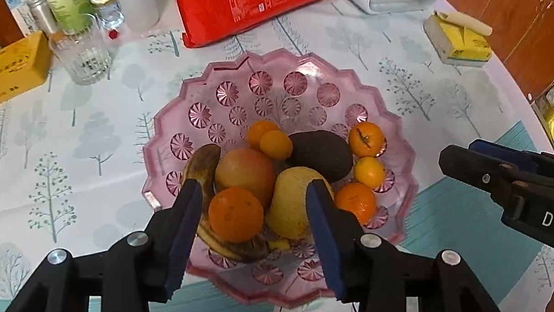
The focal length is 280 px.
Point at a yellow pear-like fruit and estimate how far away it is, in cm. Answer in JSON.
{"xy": [293, 199], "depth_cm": 23.4}
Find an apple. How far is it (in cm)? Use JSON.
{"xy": [246, 174], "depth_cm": 24.9}
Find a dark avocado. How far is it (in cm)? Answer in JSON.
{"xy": [320, 154], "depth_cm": 27.6}
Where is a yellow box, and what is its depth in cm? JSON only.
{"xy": [11, 70], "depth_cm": 34.8}
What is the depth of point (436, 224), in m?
0.283
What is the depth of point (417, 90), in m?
0.398
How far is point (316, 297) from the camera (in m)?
0.191
